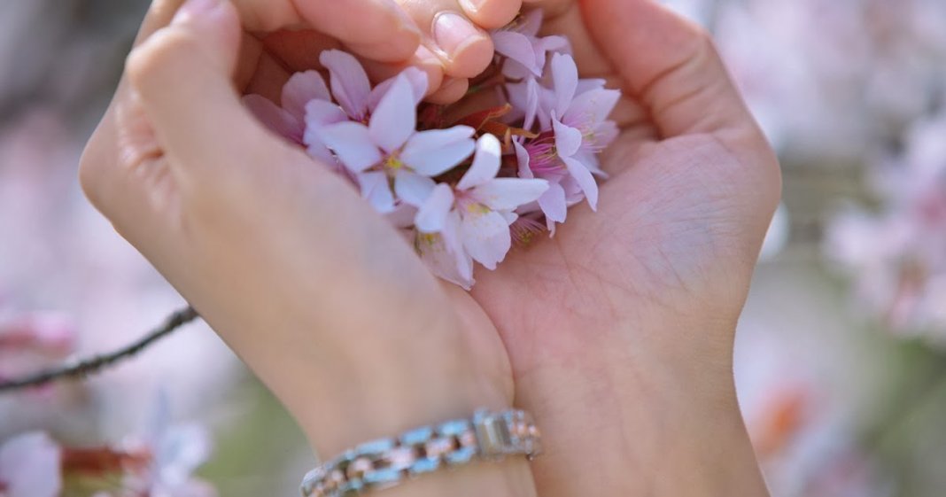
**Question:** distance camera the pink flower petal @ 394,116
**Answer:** 14.3 inches

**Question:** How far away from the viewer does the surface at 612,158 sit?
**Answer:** 17.5 inches

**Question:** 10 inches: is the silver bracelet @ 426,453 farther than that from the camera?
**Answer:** yep

